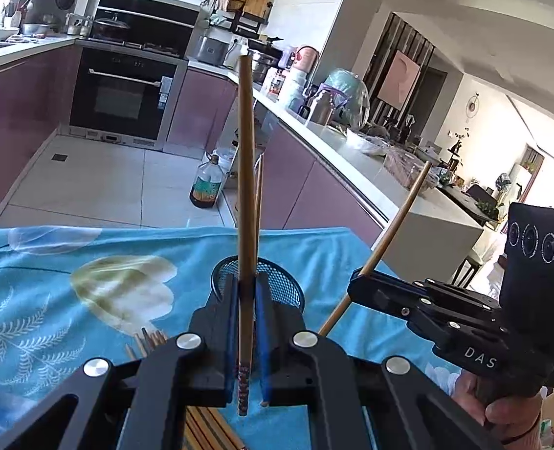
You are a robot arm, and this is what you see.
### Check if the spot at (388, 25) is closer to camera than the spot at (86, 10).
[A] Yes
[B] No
B

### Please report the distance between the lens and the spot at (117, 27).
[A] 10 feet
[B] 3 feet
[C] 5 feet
C

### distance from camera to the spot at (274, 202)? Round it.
4 feet

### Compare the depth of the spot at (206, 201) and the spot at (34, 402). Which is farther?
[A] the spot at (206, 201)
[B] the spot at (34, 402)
A

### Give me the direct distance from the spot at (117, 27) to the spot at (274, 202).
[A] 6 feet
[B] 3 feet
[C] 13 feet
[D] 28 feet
A

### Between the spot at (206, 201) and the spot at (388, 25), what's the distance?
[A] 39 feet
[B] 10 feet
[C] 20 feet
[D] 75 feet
B

